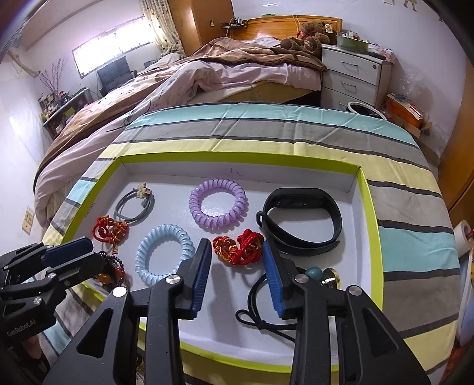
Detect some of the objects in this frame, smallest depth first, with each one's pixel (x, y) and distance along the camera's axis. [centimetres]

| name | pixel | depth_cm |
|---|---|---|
| white shallow box | [216, 333] | 9.8 |
| black hair tie | [252, 312] | 10.3 |
| dark beaded bracelet | [112, 276] | 12.0 |
| light blue coil hair tie | [148, 278] | 12.2 |
| black fitness band | [293, 198] | 13.9 |
| purple coil hair tie | [203, 220] | 15.0 |
| white drawer cabinet | [350, 76] | 72.3 |
| bed | [246, 68] | 73.3 |

